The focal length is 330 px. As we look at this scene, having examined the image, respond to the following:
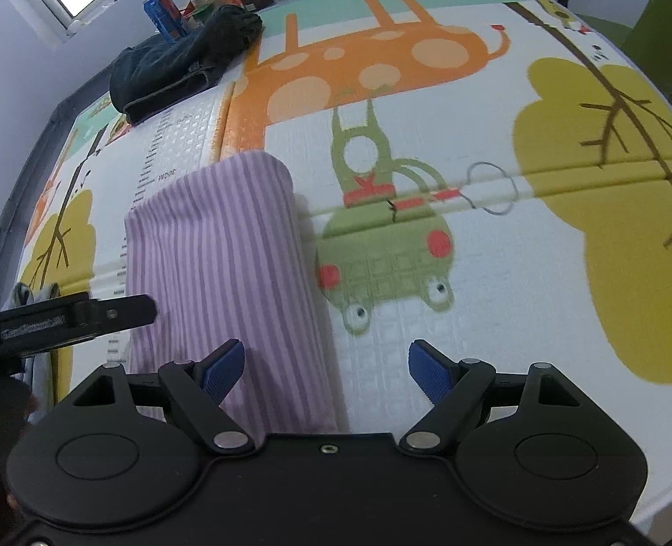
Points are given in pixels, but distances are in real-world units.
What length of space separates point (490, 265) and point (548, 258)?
1.89 inches

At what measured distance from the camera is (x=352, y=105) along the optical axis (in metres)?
0.304

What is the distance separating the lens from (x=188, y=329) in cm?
18.9

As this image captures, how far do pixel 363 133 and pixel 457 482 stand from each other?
29.2 centimetres

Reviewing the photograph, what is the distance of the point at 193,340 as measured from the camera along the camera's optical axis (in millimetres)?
185

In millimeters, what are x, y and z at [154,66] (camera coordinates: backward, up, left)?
(-394, 335, 295)

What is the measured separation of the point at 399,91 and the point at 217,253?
24.4 cm

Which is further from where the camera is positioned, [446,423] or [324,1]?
[324,1]

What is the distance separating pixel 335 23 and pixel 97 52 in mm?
1490

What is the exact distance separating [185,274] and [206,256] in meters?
0.020

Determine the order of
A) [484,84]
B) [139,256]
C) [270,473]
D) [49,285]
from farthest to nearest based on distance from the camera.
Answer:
[49,285], [484,84], [139,256], [270,473]

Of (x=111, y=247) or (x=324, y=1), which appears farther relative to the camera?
(x=324, y=1)

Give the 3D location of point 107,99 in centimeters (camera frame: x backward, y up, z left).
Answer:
(-59.2, 43.7, 57.6)

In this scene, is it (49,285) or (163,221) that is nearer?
(163,221)

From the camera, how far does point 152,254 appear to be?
223mm

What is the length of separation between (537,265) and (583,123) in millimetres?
179

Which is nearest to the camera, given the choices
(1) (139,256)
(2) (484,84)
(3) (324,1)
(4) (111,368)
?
(4) (111,368)

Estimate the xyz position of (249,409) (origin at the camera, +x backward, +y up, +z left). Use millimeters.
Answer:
(-166, -76, 48)

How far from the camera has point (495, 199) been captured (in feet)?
0.752

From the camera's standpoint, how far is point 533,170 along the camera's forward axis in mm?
229

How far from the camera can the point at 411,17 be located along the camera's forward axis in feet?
1.231

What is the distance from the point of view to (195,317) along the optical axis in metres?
0.188

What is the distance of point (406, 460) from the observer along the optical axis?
0.166ft
